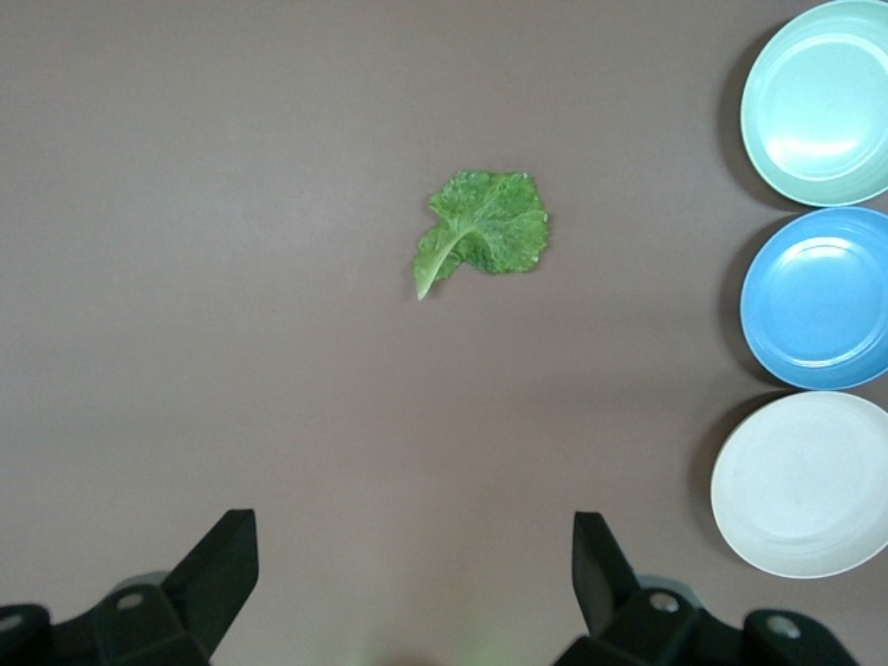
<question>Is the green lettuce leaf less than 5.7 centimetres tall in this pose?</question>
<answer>yes</answer>
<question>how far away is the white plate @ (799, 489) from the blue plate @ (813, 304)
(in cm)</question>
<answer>21.5 centimetres</answer>
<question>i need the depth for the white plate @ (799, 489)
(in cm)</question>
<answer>61.8 centimetres</answer>
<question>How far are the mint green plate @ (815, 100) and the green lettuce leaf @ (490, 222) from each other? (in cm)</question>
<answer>35.6 centimetres</answer>
